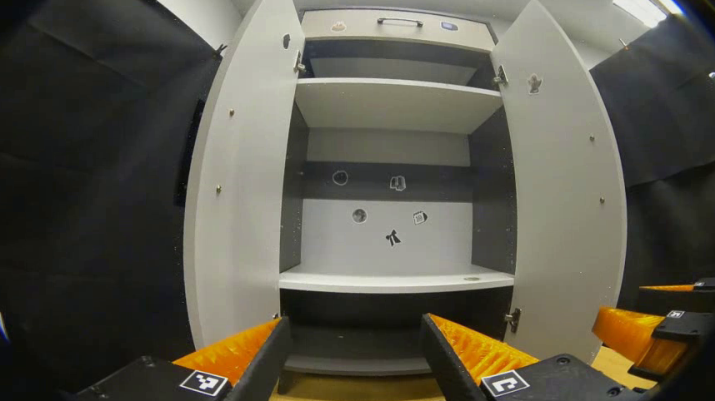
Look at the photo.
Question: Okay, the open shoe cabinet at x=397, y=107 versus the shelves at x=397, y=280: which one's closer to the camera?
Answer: The shelves.

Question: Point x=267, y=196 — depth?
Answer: Around 40.5 centimetres.

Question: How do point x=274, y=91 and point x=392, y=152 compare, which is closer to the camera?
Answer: Point x=274, y=91.

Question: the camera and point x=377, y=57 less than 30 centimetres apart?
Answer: No.

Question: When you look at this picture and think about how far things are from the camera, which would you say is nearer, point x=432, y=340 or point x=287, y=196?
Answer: Point x=432, y=340.

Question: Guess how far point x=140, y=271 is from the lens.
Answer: Around 68.7 centimetres.

